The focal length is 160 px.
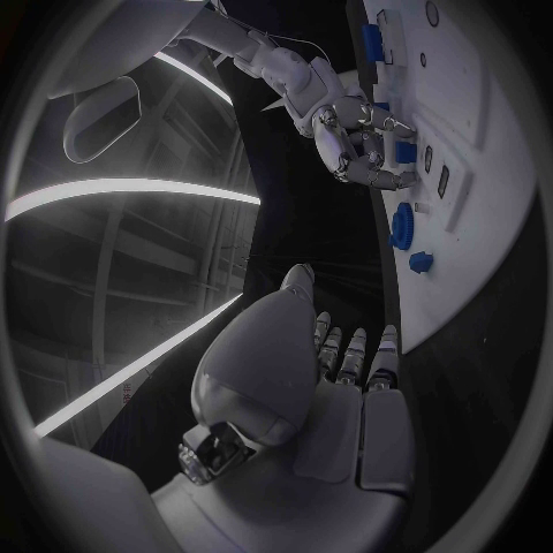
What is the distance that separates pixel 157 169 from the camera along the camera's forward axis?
5.810 ft

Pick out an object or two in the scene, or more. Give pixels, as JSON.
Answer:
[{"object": "board", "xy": [484, 138]}]

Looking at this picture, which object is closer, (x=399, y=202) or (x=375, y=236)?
(x=399, y=202)

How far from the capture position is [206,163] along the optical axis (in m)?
2.47

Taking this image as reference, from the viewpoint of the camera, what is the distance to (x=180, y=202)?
80.82 inches

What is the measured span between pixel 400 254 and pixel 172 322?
2712 mm

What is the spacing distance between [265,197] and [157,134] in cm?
205.4

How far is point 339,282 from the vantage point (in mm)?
1010

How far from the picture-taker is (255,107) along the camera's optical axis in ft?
3.56

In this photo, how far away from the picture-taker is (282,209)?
1.59 metres

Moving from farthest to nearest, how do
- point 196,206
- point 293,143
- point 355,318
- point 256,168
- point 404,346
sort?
1. point 196,206
2. point 256,168
3. point 293,143
4. point 355,318
5. point 404,346

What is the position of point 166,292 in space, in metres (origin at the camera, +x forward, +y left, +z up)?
(2.000, 1.669, -0.171)

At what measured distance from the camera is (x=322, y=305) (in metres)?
0.99

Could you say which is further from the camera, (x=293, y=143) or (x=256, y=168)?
(x=256, y=168)

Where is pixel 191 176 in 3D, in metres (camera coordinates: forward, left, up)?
(2.297, 1.513, 1.405)

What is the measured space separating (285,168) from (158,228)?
6.023 feet

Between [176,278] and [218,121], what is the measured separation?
263.5 cm

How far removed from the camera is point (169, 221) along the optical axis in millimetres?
1952
